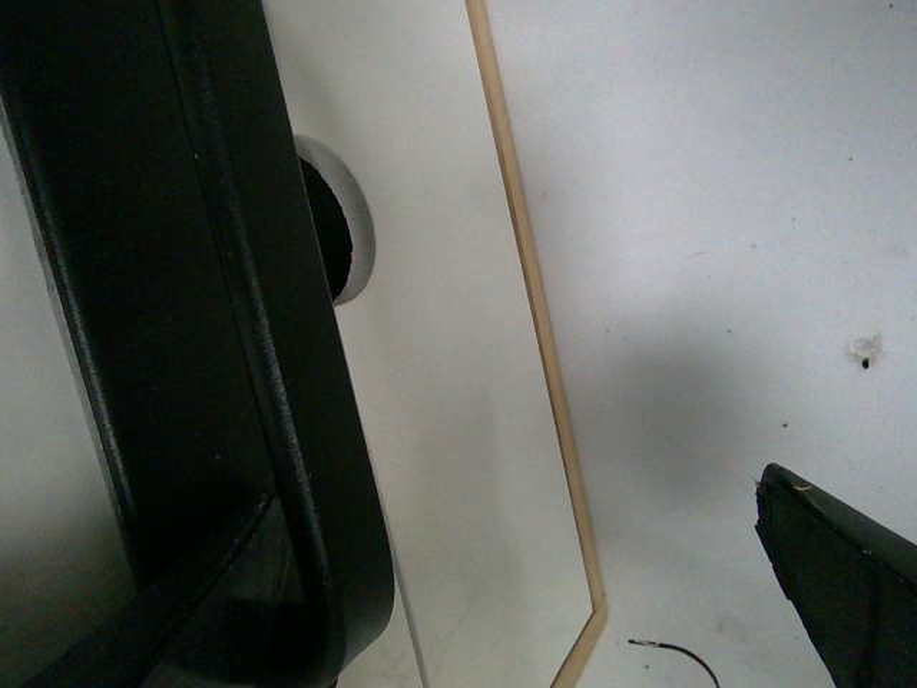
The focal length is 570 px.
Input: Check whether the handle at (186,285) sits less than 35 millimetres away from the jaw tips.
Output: no
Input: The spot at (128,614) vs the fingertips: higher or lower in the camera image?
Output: lower
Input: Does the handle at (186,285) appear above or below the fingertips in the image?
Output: above
